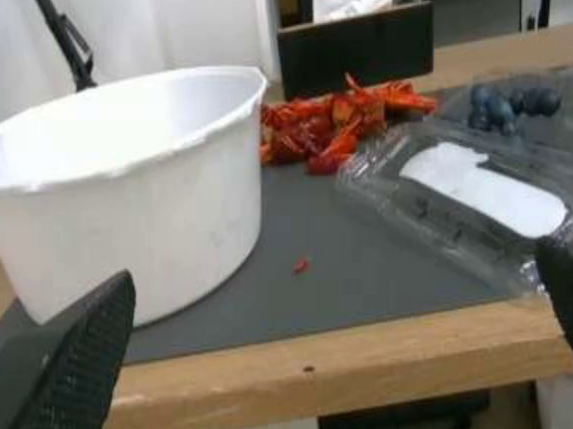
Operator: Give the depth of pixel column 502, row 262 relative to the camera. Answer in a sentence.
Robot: That's 296 millimeters.
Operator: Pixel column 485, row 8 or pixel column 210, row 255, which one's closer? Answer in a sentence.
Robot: It's pixel column 210, row 255.
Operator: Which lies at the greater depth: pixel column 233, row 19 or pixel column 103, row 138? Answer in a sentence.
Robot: Pixel column 233, row 19 is farther.
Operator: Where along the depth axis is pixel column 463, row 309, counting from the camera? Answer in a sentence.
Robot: The depth is 278 millimeters.
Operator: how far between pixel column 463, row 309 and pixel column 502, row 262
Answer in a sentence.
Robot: They're about 40 millimeters apart.
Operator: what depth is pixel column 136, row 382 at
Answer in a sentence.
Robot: It's 273 millimeters away.
